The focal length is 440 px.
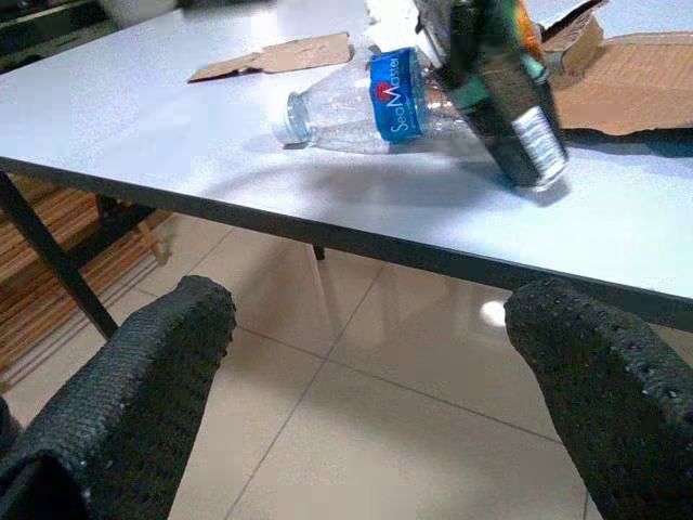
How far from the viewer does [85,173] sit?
31.2 cm

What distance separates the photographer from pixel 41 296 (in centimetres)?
118.0

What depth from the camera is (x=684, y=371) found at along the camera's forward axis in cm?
6.2

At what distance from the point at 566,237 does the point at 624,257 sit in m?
0.022

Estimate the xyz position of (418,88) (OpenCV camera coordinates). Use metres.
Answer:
(0.041, -0.089, 0.236)

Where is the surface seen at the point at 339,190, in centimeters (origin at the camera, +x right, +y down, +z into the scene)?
(-0.2, -3.4, 23.5)

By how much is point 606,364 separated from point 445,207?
0.477 ft

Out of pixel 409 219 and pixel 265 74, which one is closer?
pixel 409 219

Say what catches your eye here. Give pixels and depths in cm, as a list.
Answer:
- blue label [378,103]: 24.0 cm

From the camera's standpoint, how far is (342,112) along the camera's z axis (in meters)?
0.271

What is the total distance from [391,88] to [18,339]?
130.1 cm

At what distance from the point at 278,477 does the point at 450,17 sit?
32.88 inches

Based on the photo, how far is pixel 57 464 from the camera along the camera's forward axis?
5.2cm

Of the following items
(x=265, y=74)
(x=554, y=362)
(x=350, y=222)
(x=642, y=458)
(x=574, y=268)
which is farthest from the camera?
(x=265, y=74)

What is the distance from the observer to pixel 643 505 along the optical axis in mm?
63

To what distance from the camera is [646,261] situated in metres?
0.166

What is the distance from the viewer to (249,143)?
29.8 cm

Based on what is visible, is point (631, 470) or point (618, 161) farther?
point (618, 161)
